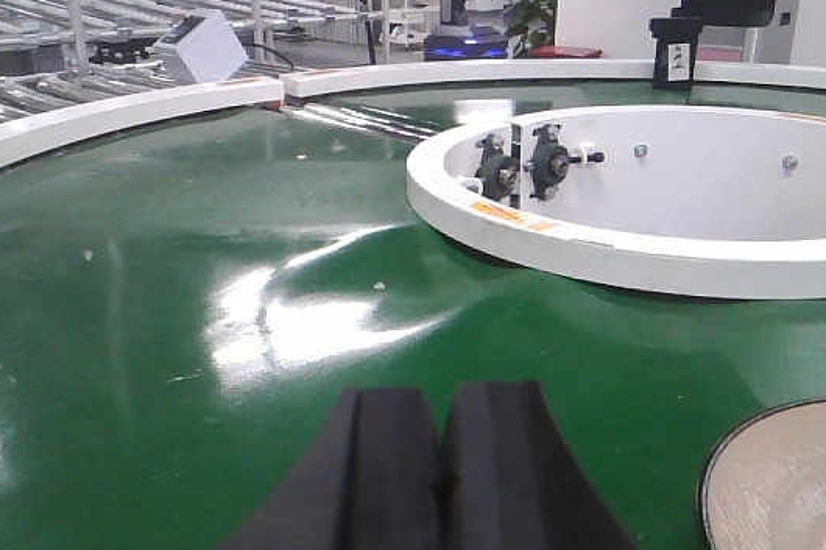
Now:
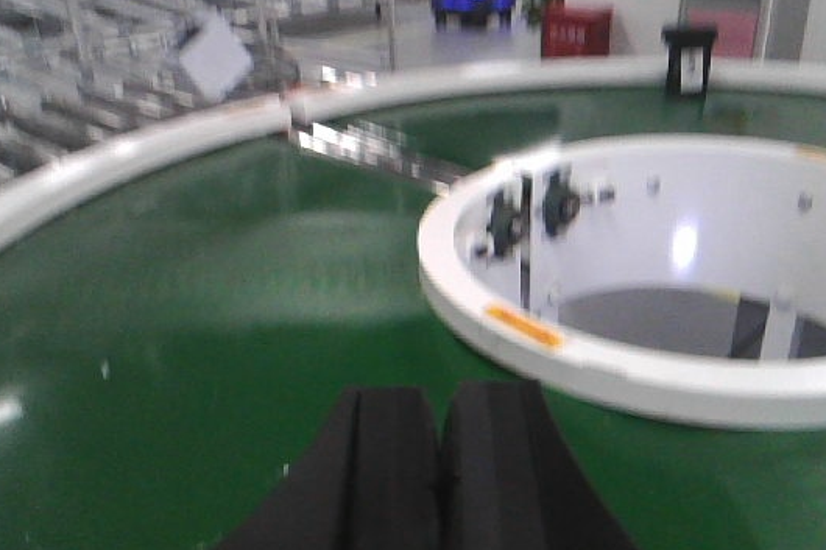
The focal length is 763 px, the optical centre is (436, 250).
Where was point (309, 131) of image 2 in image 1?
[301, 105]
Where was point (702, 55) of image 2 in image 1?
[688, 51]
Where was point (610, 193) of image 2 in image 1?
[598, 159]
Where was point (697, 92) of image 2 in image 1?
[684, 81]
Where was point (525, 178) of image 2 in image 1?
[515, 126]
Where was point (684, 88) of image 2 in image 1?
[672, 78]
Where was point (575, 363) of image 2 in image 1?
[562, 239]
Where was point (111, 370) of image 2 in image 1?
[95, 256]
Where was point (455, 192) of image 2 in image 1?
[445, 133]
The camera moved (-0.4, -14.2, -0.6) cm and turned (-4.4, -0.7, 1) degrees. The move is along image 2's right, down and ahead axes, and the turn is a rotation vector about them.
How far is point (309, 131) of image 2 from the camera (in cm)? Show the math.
In image 1: (301, 105)
Lens distortion: small
Corrected for the turn = (301, 105) rotated by (4.4, 0.7, -1) degrees = (305, 46)
Shift in y = 46 - 131 = -85 px
Pixels from centre = 46 - 250 = -204 px
Depth = (focal length · move down - pixels from centre · move ahead) / shift = (763 · (-14.2) - (-204) · (-0.6)) / (-85) = (-10834.6 - 122.4) / (-85) = -10957 / (-85) = 128.9 cm
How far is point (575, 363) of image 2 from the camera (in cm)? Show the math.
In image 1: (562, 239)
Lens distortion: small
Corrected for the turn = (562, 239) rotated by (4.4, 0.7, -1) degrees = (571, 178)
Shift in y = 178 - 363 = -185 px
Pixels from centre = 178 - 250 = -72 px
Depth = (focal length · move down - pixels from centre · move ahead) / shift = (763 · (-14.2) - (-72) · (-0.6)) / (-185) = (-10834.6 - 43.2) / (-185) = -10877.8 / (-185) = 58.8 cm
